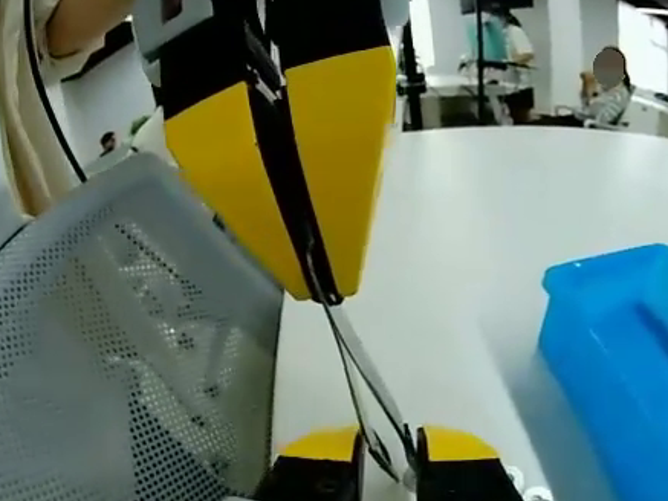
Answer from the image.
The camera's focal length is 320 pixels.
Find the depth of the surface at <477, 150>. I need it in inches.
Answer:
It's about 19.2 in away.
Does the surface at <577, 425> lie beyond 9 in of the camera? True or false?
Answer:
false
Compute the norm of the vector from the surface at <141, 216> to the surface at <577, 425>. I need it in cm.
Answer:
approx 28.2 cm
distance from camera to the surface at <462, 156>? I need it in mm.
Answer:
The depth is 469 mm.
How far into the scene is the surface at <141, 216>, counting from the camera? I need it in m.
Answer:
Looks like 0.183 m.
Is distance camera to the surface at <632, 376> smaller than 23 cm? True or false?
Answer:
true
